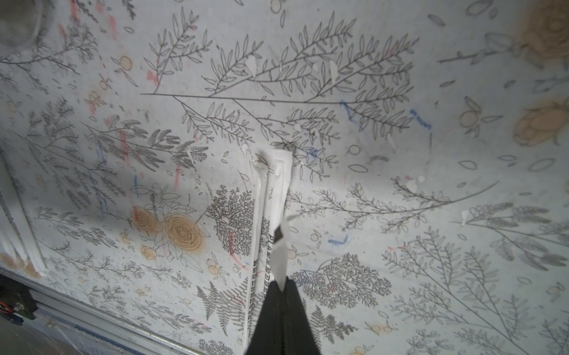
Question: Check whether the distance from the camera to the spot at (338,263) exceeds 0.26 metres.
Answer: no

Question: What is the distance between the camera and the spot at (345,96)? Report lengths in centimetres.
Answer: Close to 10.9 centimetres.

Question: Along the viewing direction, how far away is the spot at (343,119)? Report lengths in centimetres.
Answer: Approximately 11.4 centimetres.

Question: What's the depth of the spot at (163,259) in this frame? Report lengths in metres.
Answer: About 0.201 metres.

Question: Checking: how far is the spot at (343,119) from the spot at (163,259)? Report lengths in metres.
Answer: Roughly 0.208 metres in a straight line.

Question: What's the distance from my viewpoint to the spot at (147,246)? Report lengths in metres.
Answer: I'd estimate 0.199 metres.

